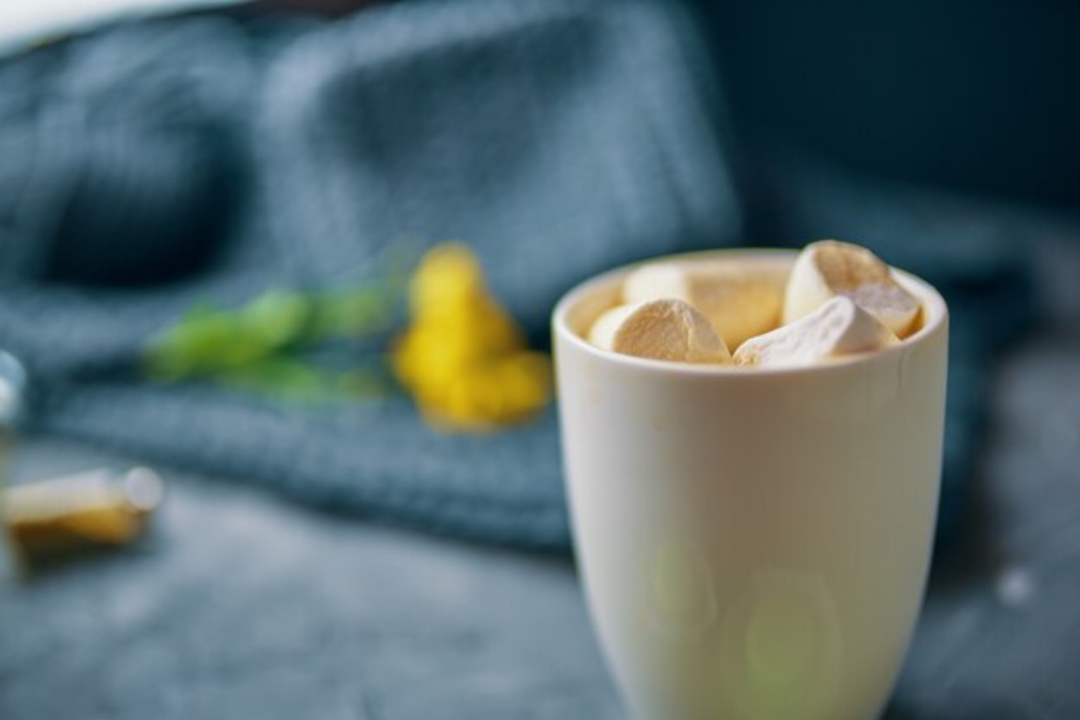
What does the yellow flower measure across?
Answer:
The width of the yellow flower is 4.3 centimetres.
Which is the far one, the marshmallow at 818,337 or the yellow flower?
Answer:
For the marshmallow at 818,337 versus the yellow flower, the deeper object is the yellow flower.
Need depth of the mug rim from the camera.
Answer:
In camera coordinates, the mug rim has a depth of 32.4 centimetres.
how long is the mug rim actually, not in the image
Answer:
In real life, the mug rim is about 8.3 centimetres long.
